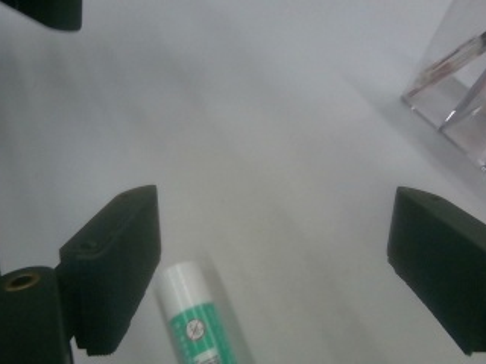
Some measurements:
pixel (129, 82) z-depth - 285mm
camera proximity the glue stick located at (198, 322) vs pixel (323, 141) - The glue stick located at (198, 322)
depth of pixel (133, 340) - 186mm
